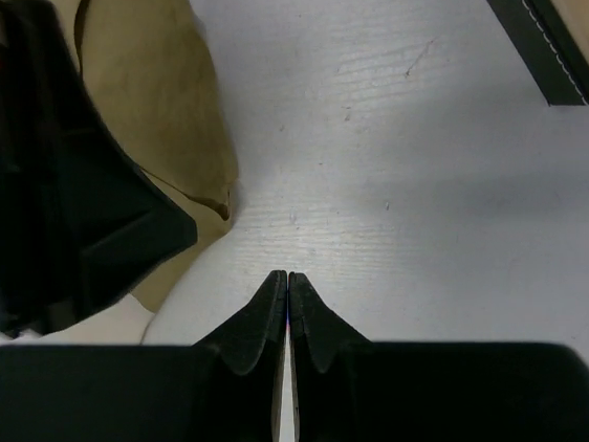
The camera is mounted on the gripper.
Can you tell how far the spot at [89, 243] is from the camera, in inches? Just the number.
5.5
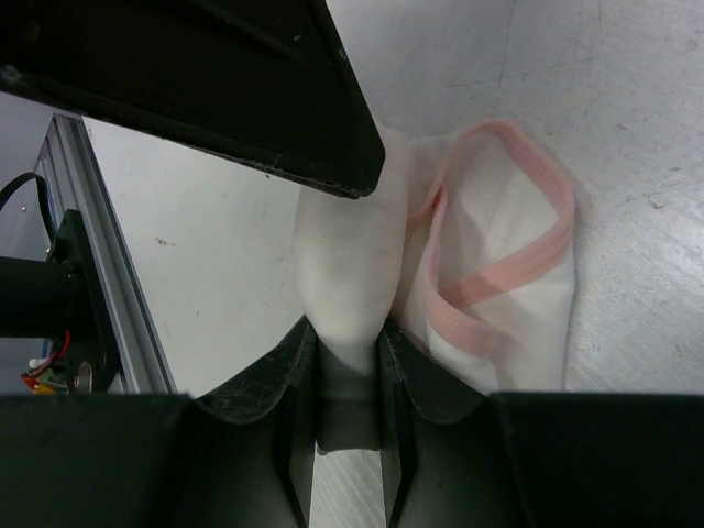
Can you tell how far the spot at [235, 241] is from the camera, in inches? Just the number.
8.9
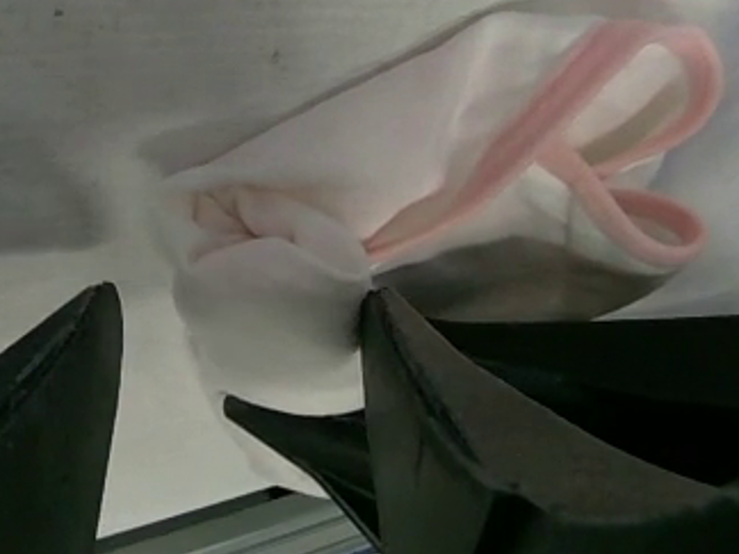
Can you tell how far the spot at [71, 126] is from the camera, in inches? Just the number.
5.2
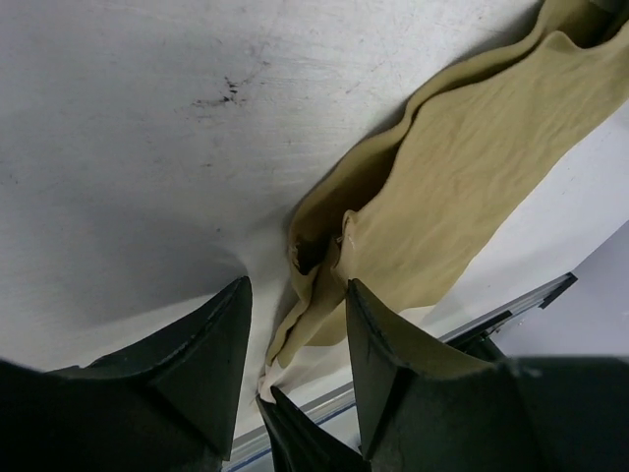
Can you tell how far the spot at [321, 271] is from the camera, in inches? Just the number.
6.5
